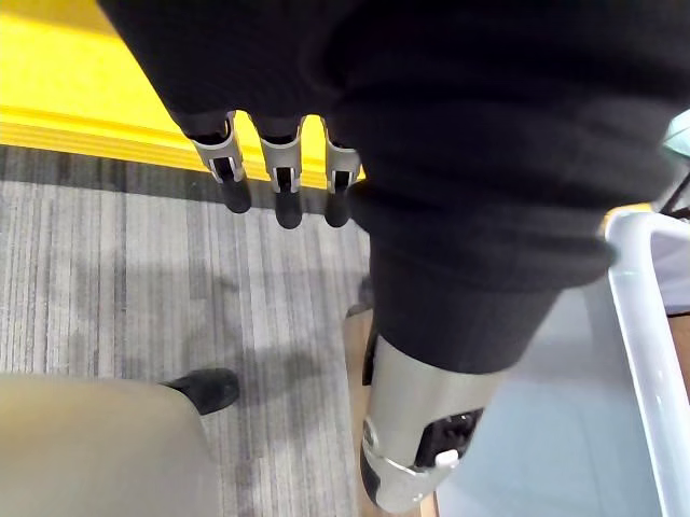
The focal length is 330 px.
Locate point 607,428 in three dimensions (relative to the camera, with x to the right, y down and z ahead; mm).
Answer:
(229, 141, 290)

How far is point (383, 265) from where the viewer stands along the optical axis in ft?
0.24

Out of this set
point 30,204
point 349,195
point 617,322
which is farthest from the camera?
point 30,204

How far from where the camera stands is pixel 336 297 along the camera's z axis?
0.70m

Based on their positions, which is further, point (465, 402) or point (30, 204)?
point (30, 204)

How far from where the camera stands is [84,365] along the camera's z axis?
0.50 m

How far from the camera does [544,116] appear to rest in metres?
0.04

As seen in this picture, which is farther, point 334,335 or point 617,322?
point 334,335

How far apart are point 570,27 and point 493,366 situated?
0.06 m

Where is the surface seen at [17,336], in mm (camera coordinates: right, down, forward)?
(-495, 97, 474)

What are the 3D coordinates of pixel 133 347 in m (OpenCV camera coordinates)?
(-0.357, 0.124, 0.527)

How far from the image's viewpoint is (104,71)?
0.41m

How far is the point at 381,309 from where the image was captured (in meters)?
0.08

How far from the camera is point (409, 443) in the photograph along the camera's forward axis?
93 millimetres

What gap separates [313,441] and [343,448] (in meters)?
0.06

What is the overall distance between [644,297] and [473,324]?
26.8 centimetres

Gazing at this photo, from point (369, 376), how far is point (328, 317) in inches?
22.40

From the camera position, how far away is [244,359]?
0.59m

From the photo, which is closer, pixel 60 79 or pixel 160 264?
pixel 60 79

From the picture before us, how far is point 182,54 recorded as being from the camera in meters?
0.06

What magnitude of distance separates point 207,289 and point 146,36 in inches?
23.08

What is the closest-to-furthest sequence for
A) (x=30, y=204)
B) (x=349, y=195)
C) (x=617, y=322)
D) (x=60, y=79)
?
(x=349, y=195) → (x=617, y=322) → (x=60, y=79) → (x=30, y=204)

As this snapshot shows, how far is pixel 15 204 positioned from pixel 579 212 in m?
0.75
